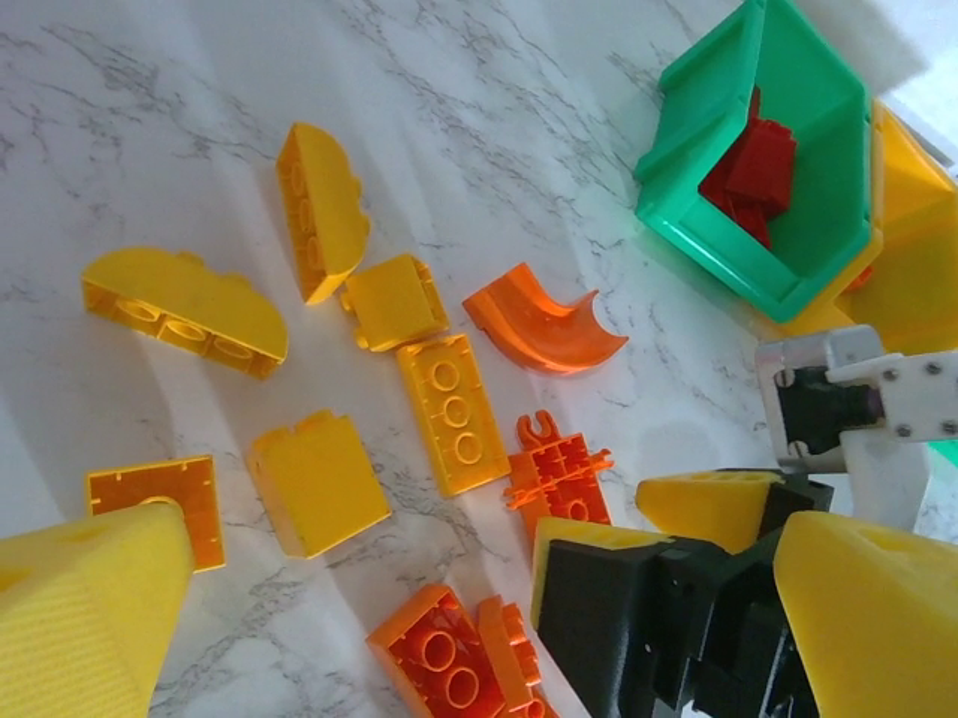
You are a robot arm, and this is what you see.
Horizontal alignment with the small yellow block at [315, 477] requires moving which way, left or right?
left
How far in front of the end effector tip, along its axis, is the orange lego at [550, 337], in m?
approximately 0.183 meters
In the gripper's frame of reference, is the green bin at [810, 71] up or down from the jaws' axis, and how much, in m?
0.048 meters up
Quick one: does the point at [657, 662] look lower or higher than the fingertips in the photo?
lower
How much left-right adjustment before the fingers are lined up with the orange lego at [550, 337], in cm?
3.1 centimeters to the right
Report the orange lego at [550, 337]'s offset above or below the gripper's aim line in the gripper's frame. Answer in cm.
5.9 centimeters down
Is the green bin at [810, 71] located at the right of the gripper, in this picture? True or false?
true
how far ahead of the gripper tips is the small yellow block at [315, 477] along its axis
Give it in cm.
approximately 7.8 centimeters
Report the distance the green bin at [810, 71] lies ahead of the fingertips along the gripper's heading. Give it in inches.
approximately 14.6 inches
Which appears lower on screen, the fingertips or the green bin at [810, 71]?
the fingertips
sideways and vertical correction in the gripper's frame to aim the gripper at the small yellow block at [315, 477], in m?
0.055 meters to the left, 0.056 meters down
